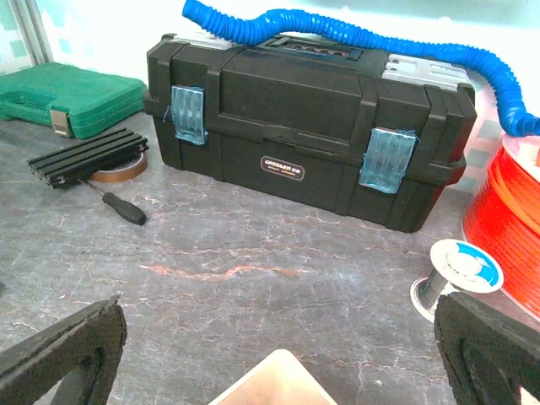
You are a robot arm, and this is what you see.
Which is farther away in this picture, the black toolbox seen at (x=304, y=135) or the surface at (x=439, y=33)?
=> the surface at (x=439, y=33)
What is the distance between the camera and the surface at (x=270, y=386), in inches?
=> About 8.3 inches.
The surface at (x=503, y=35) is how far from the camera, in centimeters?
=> 43.1 centimeters or so.
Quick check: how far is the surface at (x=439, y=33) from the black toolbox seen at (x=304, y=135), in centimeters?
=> Around 26.4 centimeters.
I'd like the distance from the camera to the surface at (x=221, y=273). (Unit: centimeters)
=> It's 35.0 centimeters away.
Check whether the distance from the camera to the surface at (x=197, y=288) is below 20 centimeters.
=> no
